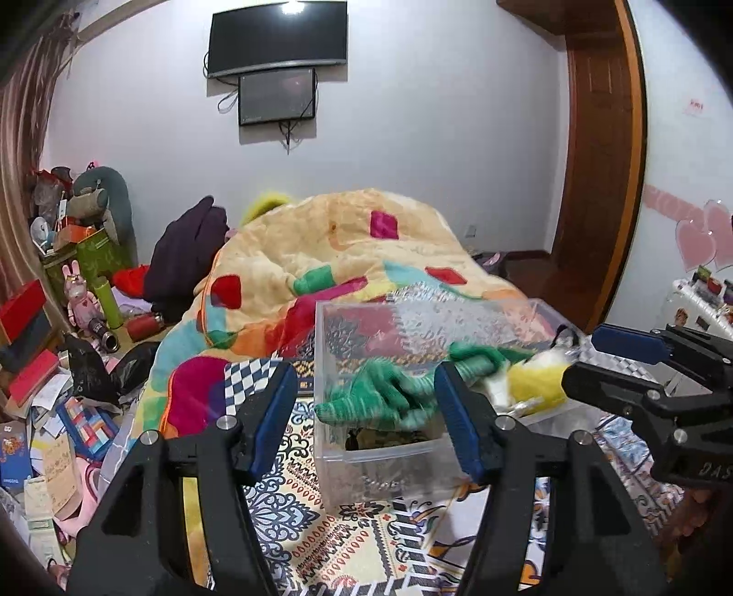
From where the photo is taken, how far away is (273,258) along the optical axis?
0.704m

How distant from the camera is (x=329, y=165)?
4.626 feet

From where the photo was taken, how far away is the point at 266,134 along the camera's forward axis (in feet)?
4.045

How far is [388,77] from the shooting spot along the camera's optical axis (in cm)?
120.9

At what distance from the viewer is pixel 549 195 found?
183.4cm

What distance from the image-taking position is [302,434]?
8.12 inches

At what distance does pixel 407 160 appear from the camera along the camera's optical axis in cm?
149.0

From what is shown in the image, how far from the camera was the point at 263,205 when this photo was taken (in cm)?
140.4

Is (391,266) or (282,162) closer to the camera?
(391,266)

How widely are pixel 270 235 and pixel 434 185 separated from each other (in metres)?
1.222

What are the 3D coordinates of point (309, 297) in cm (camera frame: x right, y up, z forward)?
(-10.7, -0.3, 50.6)

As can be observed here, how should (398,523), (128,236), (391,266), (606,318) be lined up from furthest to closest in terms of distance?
(128,236)
(606,318)
(391,266)
(398,523)

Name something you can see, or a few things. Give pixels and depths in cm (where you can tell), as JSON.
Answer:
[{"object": "green knitted cloth", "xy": [380, 394], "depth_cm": 13.9}, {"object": "clear plastic bin", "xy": [390, 463]}, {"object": "dark purple garment", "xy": [183, 256], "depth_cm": 65.9}, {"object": "crumpled colourful blanket", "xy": [347, 261], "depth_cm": 62.5}]

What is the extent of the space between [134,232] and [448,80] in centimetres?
209.7

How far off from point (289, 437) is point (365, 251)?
52.0 cm

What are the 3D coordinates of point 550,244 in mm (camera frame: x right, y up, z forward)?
(1558, 444, 2011)

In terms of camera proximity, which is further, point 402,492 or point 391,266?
point 391,266

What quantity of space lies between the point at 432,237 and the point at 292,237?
40.6cm
